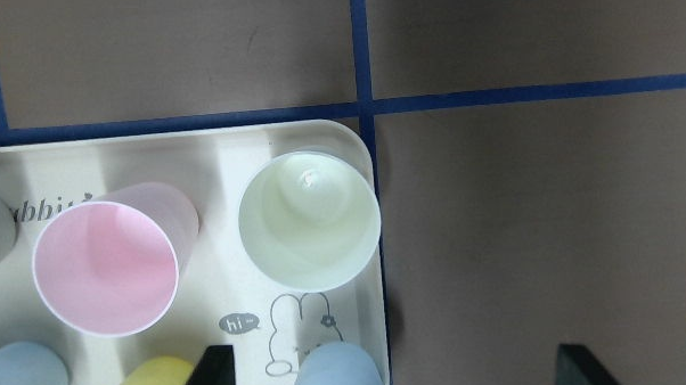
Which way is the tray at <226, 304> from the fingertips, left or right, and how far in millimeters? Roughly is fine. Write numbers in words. left by one hundred eight millimetres
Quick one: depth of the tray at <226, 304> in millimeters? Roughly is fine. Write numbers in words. three hundred seventy-three millimetres
